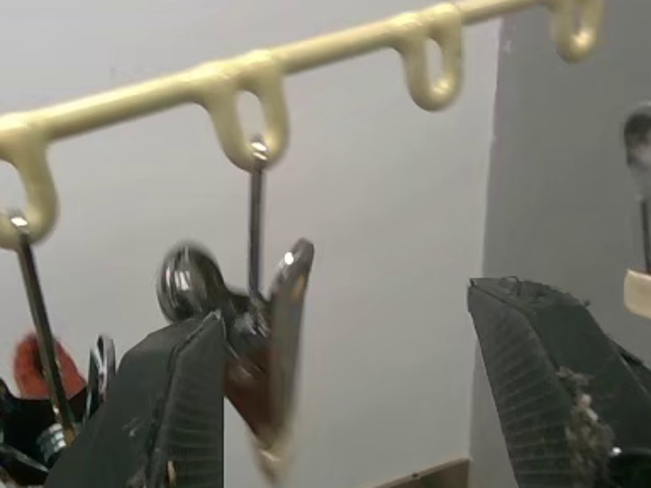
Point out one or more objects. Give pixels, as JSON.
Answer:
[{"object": "clip", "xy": [263, 326]}]

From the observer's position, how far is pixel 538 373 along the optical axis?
0.253 feet

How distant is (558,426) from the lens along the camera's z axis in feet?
0.236

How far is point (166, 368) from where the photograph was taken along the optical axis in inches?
3.14

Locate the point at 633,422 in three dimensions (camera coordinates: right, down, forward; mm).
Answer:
(30, 18, 67)

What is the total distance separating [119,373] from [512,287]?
5.5 centimetres

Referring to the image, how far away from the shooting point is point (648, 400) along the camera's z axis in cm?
7.0

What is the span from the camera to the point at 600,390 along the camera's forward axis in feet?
0.232

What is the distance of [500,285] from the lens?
10.0cm

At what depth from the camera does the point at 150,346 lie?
0.087 m

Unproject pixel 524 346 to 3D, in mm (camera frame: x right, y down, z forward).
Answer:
(24, 12, 82)

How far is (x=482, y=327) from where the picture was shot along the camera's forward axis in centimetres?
10.3
